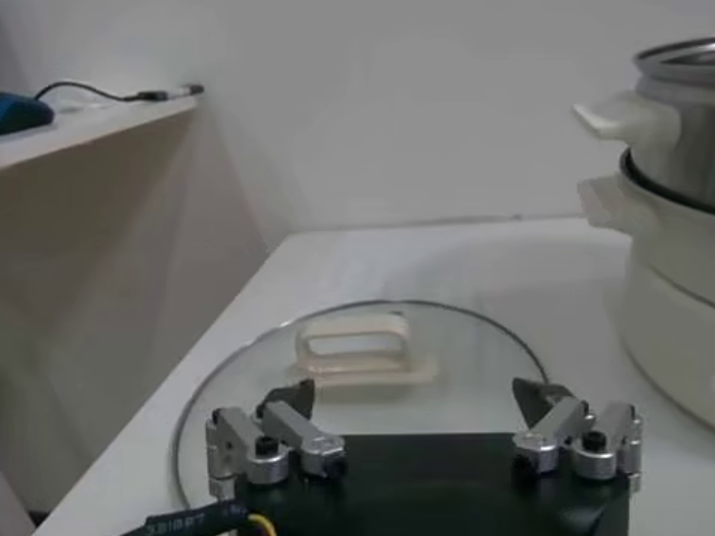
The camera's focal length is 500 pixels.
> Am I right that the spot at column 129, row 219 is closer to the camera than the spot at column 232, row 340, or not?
No.
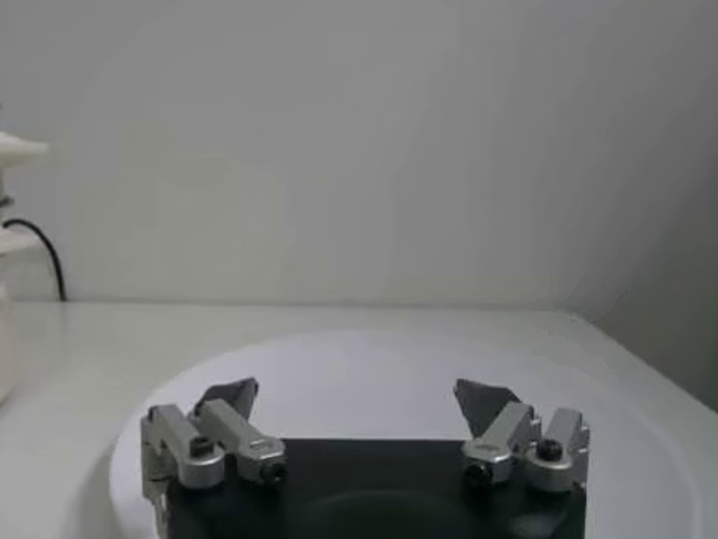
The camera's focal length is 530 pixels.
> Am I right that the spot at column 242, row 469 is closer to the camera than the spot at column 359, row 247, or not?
Yes.
